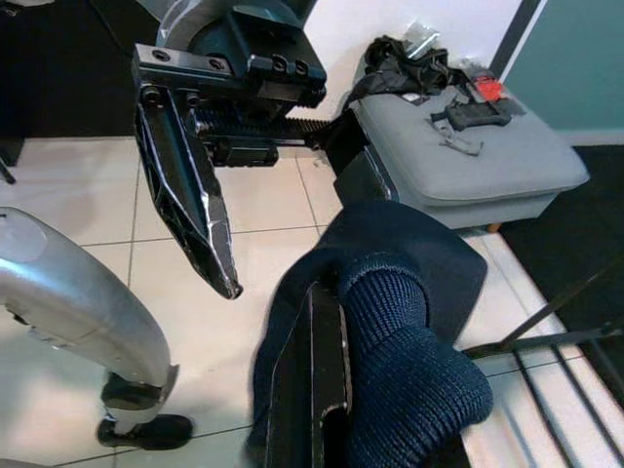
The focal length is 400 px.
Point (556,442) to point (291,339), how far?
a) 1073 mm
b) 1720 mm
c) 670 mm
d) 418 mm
a)
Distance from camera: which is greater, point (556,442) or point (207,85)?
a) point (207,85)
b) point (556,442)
b)
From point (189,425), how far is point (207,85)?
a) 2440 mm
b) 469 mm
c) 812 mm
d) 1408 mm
c)
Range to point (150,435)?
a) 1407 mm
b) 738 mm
b)
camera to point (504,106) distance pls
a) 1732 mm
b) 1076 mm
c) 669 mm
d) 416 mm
b)
